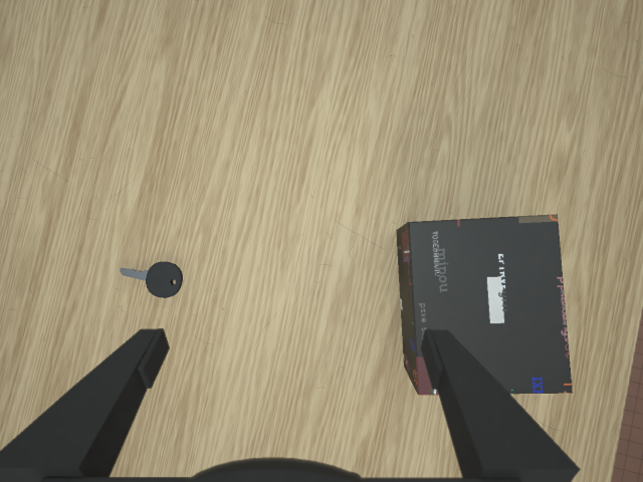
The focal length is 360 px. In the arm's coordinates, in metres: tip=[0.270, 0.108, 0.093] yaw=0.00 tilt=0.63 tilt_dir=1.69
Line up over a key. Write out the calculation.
Key: pixel (159, 278)
Going straight down, the gripper lands at: (320, 304)
Gap right in the picture ≈ -0.114 m
Gap up in the picture ≈ 0.017 m
Picture right, in the arm's axes = (cos(yaw), sin(yaw)) = (cos(0.00), sin(0.00)) = (1.000, 0.000)
Picture up, in the arm's axes = (-sin(yaw), cos(yaw)) = (0.000, 1.000)
Move = gap right × picture right + gap up × picture up = -0.114 × (1.000, 0.000) + 0.017 × (0.000, 1.000) = (-0.114, 0.017) m
New position = tip + move = (0.270, 0.108) + (-0.114, 0.017) = (0.156, 0.125) m
Distance to move = √((-0.114)² + 0.017²) = 0.115 m
Lined up already (within 0.02 m)? 0.115 ≥ 0.02, so no
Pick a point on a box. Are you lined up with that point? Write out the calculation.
Box: pixel (487, 297)
Going straight down, the gripper lands at: (320, 304)
Gap right in the picture ≈ 0.093 m
Gap up in the picture ≈ 0.011 m
Picture right, in the arm's axes = (cos(yaw), sin(yaw)) = (cos(0.00), sin(0.00)) = (1.000, 0.000)
Picture up, in the arm's axes = (-sin(yaw), cos(yaw)) = (0.000, 1.000)
Move = gap right × picture right + gap up × picture up = 0.093 × (1.000, 0.000) + 0.011 × (0.000, 1.000) = (0.093, 0.011) m
New position = tip + move = (0.270, 0.108) + (0.093, 0.011) = (0.363, 0.119) m
Distance to move = √(0.093² + 0.011²) = 0.094 m
Lined up (within 0.02 m)? 0.094 ≥ 0.02, so no
